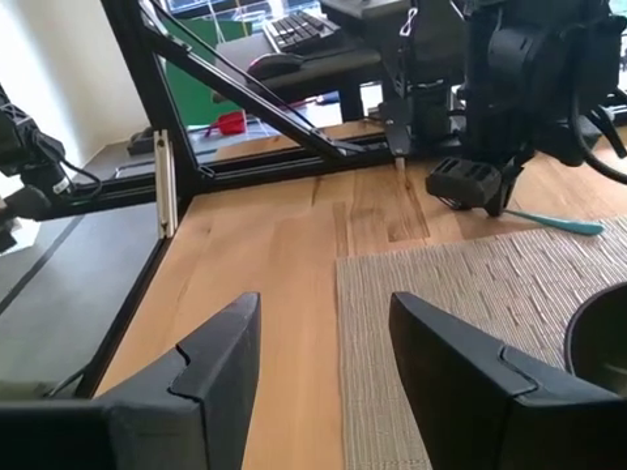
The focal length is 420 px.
Input: Which lies at a shorter distance from the camera: the surface at (288, 355) or the utensil located at (558, 222)?
Output: the surface at (288, 355)
Input: between the surface at (375, 29) and the surface at (207, 282) which is further from camera
Output: the surface at (375, 29)
Input: Depth to the surface at (38, 298), please.
Output: 1.930 m
Input: In terms of depth, which comes first from the camera: the surface at (372, 233) or the surface at (487, 89)?
Output: the surface at (487, 89)
Input: distance from camera to the surface at (124, 37)?
Output: 0.509 m
Input: Compute the norm of the vector from the surface at (207, 282) to the surface at (372, 233).
Output: 0.190 m
